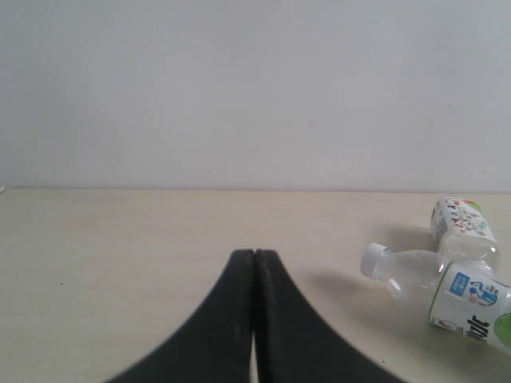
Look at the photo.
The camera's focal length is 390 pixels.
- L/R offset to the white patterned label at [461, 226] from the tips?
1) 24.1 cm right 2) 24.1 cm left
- 1
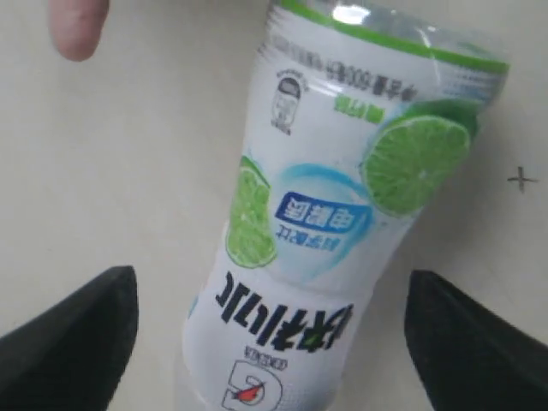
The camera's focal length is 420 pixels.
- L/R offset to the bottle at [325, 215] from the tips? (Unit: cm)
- 1.3 cm right
